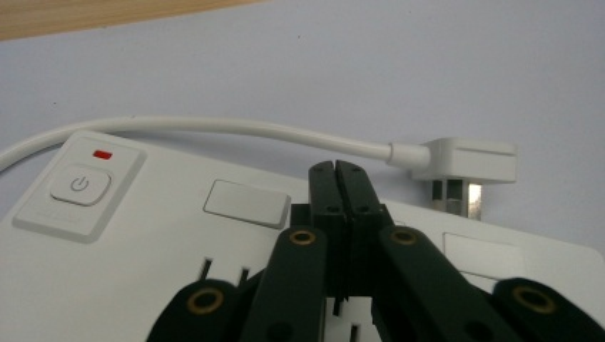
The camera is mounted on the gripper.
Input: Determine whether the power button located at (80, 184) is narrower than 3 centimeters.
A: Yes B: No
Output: A: Yes
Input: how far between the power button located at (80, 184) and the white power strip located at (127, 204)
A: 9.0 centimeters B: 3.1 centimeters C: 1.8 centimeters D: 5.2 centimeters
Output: C: 1.8 centimeters
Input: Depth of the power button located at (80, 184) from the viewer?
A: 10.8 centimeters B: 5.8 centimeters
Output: A: 10.8 centimeters
